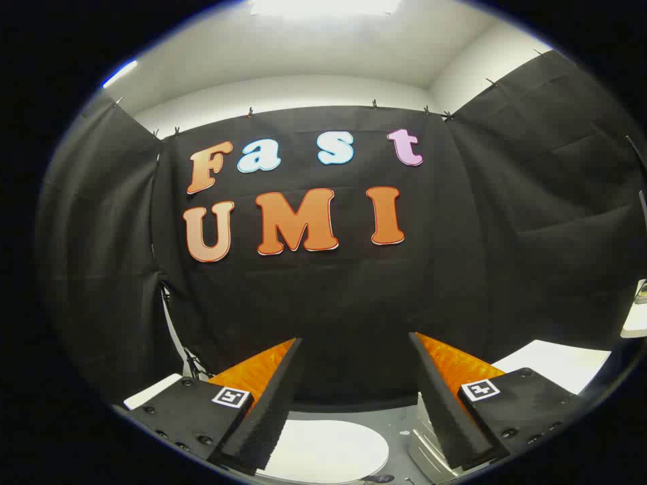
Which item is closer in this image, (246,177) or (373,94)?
(246,177)

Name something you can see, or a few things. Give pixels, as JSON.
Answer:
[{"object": "toilet lid", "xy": [327, 450]}, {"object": "white shelf", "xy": [637, 327]}, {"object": "white ribbed block", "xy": [425, 438]}]

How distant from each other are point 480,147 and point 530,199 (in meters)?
0.505

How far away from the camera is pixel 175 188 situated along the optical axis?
117.0 centimetres

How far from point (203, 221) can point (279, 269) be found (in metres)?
0.556

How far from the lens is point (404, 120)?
1.235m

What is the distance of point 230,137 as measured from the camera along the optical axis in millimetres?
1212

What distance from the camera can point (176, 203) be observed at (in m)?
1.167

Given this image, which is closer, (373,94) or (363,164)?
(363,164)

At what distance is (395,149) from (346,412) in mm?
1991

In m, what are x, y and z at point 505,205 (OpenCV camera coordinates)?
(0.948, -0.242, 0.866)

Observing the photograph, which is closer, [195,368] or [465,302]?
[465,302]

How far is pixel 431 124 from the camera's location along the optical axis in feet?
3.997

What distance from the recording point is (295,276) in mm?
1079

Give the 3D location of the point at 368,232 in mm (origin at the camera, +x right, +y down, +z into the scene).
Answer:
(225, -62, 1101)

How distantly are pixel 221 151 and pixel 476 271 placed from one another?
174.8 centimetres

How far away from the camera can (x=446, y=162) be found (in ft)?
3.737

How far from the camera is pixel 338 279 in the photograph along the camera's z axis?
1.075 meters
